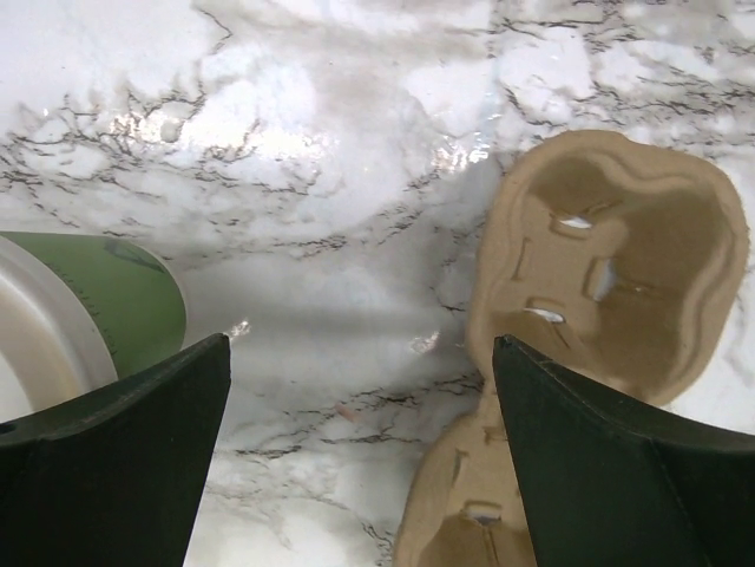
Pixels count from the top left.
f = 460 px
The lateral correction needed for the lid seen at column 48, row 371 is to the left.
